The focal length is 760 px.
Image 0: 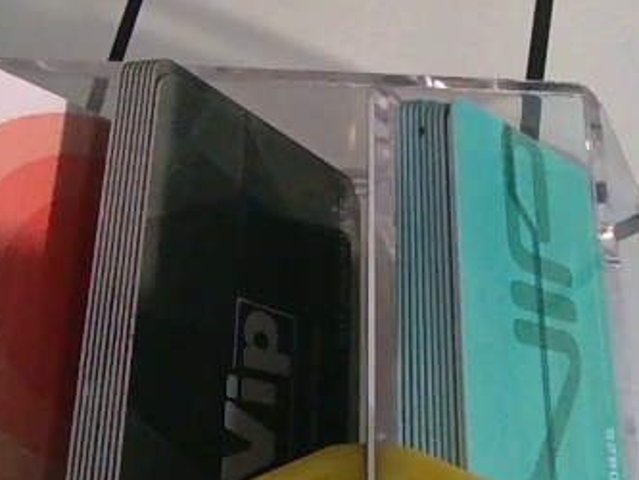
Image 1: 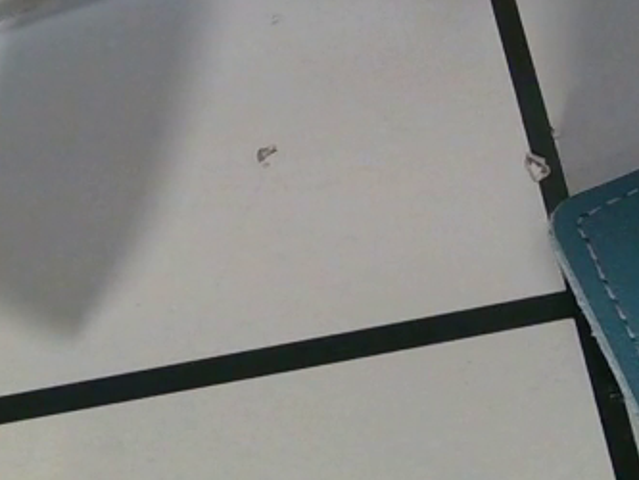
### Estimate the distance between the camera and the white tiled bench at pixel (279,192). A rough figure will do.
Approximately 12 cm.

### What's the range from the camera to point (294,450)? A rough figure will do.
Approximately 11 cm.

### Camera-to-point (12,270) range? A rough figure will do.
Approximately 12 cm.

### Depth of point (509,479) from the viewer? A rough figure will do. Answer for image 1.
Approximately 10 cm.

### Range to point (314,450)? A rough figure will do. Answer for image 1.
Approximately 11 cm.

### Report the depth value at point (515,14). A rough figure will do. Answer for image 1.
Approximately 12 cm.

